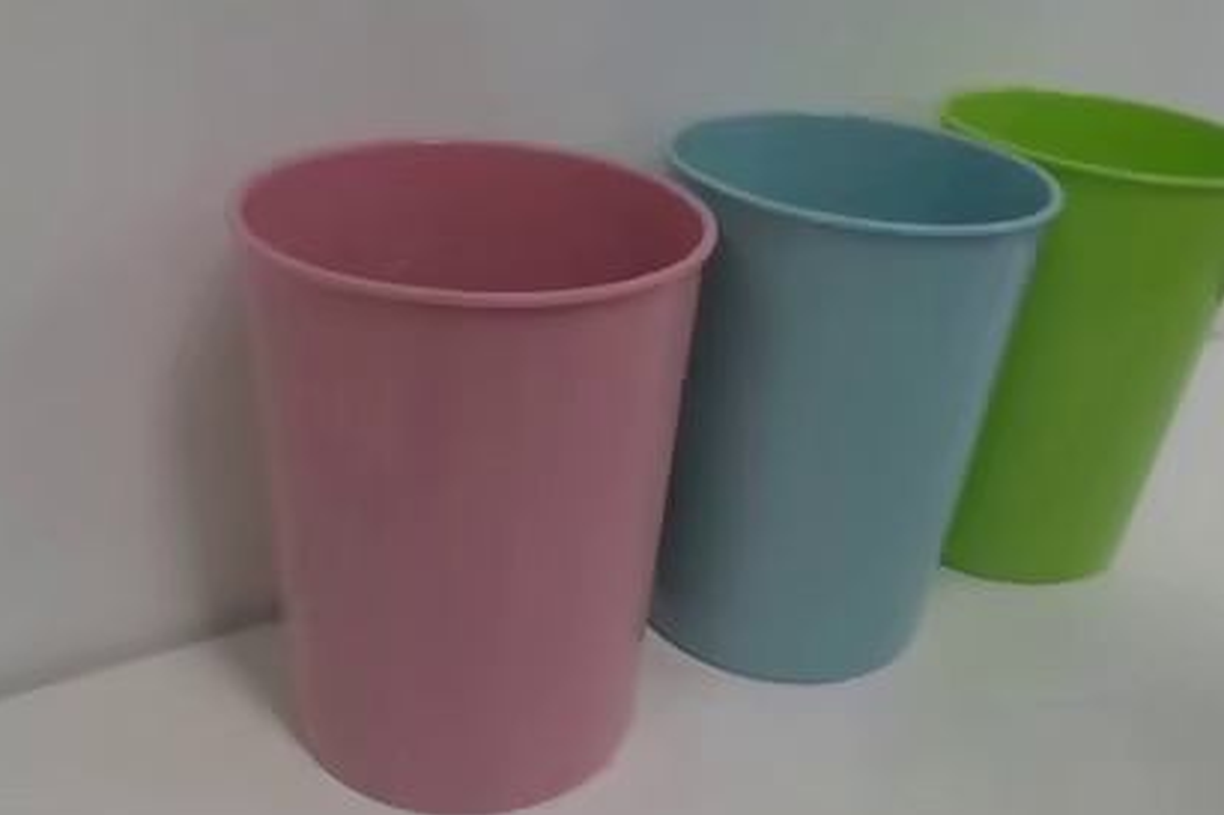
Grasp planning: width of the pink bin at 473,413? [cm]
14.4 cm
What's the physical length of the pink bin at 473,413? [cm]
Estimated 26.4 cm.
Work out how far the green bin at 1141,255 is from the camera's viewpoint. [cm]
Maybe 54.0 cm.
